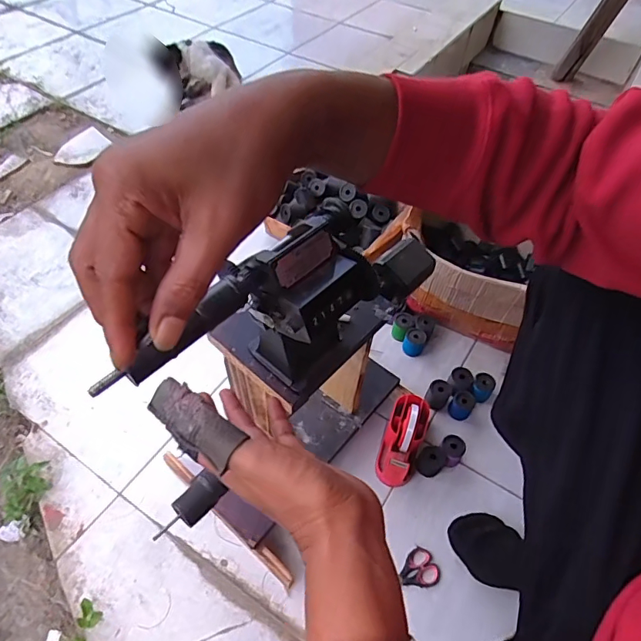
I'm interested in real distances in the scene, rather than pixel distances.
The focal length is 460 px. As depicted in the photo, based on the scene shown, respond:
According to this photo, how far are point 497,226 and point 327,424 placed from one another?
56.8cm

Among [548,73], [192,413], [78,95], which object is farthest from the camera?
[548,73]

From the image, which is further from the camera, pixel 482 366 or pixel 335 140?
pixel 482 366

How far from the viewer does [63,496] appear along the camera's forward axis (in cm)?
81.6

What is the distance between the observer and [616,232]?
31.2cm

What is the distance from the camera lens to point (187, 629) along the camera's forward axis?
27.77 inches

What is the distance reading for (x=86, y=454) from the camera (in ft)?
2.841

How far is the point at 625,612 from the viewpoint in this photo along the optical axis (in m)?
0.354

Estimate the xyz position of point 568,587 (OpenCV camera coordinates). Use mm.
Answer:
(223, 241, 417)

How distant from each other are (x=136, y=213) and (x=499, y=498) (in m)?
0.833

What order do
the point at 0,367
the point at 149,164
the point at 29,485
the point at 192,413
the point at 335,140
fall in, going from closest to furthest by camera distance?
1. the point at 149,164
2. the point at 335,140
3. the point at 192,413
4. the point at 29,485
5. the point at 0,367

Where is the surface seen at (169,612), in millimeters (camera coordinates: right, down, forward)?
(-235, 454, 721)

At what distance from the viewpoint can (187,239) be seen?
232 millimetres

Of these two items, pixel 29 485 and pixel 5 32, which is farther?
pixel 5 32

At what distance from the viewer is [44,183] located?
1.377 metres

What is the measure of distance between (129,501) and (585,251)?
31.31 inches

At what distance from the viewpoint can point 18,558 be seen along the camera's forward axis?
79.5 cm

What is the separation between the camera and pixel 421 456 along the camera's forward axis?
85.6 cm

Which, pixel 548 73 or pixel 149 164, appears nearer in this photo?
pixel 149 164

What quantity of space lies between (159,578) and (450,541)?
48.4 centimetres

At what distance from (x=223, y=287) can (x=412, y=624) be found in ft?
2.090

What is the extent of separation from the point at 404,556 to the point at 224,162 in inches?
29.71

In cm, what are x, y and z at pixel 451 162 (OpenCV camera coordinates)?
(8.8, -10.6, 30.9)
